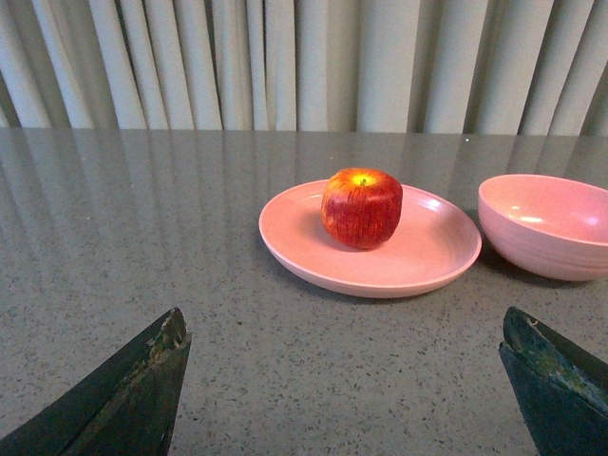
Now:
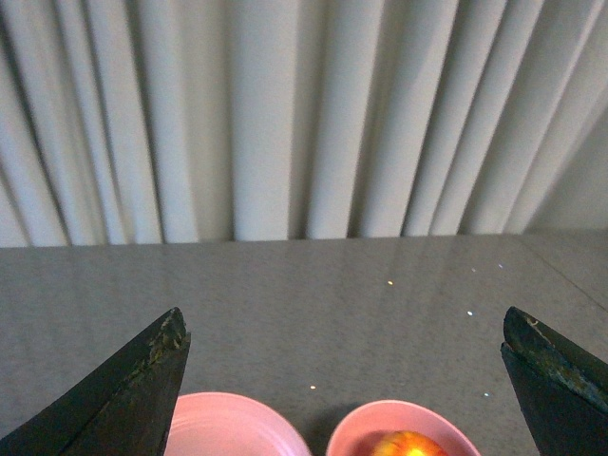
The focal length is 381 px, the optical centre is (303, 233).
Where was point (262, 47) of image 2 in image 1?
out of view
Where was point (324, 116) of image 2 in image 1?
[449, 2]
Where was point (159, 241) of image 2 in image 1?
[294, 129]
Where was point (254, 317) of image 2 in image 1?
[385, 169]
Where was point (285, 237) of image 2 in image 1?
[404, 131]
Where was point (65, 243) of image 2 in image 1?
[220, 128]
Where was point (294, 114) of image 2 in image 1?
[421, 2]
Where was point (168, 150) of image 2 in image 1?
[311, 38]
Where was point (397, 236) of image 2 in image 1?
[515, 134]
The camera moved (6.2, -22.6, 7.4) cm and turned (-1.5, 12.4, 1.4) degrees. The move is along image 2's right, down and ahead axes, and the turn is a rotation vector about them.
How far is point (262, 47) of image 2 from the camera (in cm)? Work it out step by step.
Same point in image 1: out of view, so can't triangulate
Estimated depth: about 48.9 cm
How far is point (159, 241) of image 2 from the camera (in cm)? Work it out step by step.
Same point in image 1: (294, 129)
Lens distortion: small
With the camera's turn undone = (294, 129) rotated by (1.5, -12.4, -1.4) degrees = (207, 116)
Shift in y = 116 - 241 = -125 px
Pixels from centre = 116 - 233 = -117 px
Depth = (focal length * move down - pixels from centre * move ahead) / shift = (381 * (-22.6) - (-117) * 7.4) / (-125) = (-8610.6 - (-865.8)) / (-125) = -7744.8 / (-125) = 62.0 cm
